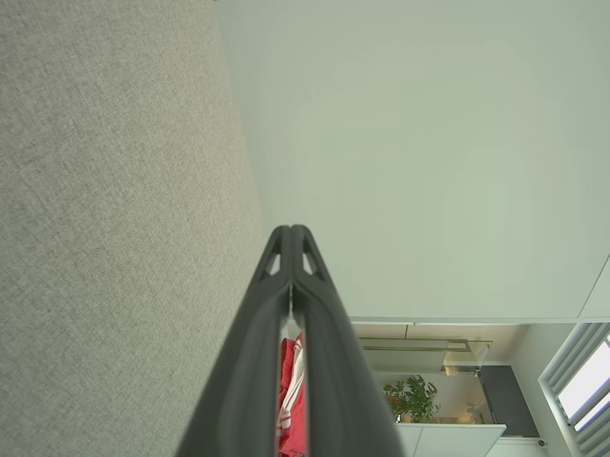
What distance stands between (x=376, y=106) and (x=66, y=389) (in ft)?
2.213

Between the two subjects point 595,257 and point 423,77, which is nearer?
point 423,77

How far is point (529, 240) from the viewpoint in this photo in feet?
2.546

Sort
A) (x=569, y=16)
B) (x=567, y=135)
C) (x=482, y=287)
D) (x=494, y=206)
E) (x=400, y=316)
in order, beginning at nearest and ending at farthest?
(x=569, y=16) < (x=567, y=135) < (x=494, y=206) < (x=482, y=287) < (x=400, y=316)

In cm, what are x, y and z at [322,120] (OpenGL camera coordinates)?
(3.8, 23.3, -66.3)

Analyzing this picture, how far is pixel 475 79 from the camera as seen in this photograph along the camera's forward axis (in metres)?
0.606

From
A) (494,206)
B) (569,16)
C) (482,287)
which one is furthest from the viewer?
(482,287)

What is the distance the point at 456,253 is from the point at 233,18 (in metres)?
0.754

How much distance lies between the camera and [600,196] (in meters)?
0.699

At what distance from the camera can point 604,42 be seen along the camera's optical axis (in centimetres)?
54.5

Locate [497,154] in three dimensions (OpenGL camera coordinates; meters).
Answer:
(0.409, 0.159, -0.677)

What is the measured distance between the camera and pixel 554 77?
58.7 cm

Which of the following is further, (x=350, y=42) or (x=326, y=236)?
(x=326, y=236)

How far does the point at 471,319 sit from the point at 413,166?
51.6 cm

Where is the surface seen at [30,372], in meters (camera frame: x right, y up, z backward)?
(-0.118, -0.063, -0.122)

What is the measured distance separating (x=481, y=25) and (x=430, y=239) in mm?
472

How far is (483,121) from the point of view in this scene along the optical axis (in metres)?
0.646

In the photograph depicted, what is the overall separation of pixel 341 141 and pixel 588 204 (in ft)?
1.862

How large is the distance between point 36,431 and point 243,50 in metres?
0.673

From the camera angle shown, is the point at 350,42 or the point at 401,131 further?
the point at 401,131

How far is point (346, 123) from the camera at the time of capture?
67.4 cm

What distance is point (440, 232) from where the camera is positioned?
0.801m

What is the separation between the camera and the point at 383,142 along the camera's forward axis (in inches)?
27.48
